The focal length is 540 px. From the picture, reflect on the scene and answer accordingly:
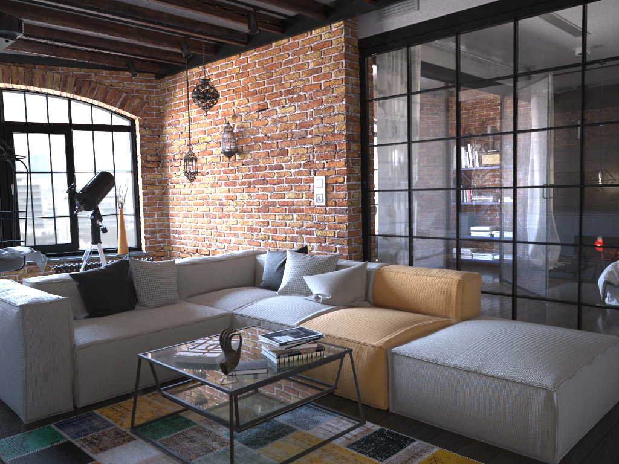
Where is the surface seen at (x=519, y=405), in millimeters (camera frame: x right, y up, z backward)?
(927, -749, -2367)

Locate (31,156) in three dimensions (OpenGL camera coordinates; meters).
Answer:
(-20.36, 5.81, -39.28)

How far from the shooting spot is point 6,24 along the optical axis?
3209mm

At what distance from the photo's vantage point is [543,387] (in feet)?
7.55

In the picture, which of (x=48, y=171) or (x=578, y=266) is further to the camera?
(x=48, y=171)

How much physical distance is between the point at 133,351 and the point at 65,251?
353cm

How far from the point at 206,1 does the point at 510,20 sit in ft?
7.43

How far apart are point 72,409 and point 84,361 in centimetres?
28

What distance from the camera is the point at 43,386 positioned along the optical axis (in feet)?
9.46

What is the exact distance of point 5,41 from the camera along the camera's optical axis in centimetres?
331

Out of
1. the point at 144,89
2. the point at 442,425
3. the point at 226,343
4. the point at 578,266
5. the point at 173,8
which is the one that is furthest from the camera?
the point at 144,89

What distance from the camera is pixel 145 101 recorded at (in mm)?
6358

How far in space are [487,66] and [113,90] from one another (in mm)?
4286

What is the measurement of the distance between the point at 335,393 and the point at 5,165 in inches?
190

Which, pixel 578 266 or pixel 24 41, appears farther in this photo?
pixel 24 41

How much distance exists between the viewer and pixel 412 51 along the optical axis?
4.14 meters

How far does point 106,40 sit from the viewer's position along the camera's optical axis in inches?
205

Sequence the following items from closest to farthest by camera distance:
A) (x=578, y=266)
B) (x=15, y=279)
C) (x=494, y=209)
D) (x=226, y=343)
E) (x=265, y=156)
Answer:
1. (x=226, y=343)
2. (x=578, y=266)
3. (x=494, y=209)
4. (x=265, y=156)
5. (x=15, y=279)

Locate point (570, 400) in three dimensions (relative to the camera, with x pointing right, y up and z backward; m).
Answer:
(1.15, -0.73, -2.36)

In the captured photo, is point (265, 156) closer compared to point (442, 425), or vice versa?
point (442, 425)

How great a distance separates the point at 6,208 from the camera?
5972mm

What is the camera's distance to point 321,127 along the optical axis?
4.60 m

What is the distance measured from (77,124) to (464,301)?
499 cm
